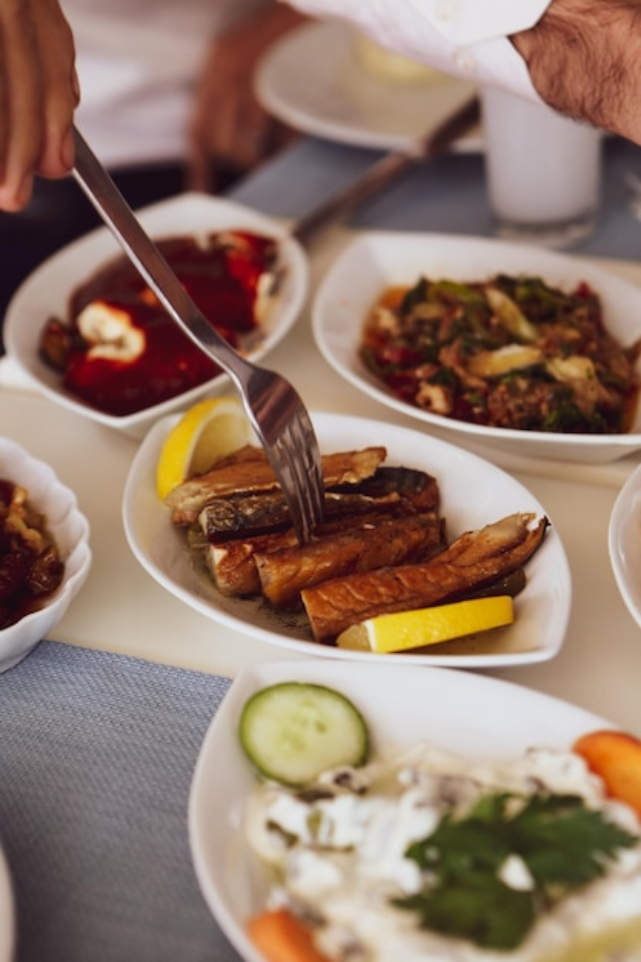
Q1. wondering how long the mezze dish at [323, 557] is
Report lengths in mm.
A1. 163

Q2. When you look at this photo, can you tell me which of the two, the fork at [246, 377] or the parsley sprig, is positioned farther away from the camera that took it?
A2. fork

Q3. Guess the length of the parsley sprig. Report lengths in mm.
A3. 65

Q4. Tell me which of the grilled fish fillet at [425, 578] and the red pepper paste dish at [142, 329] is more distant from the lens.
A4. red pepper paste dish

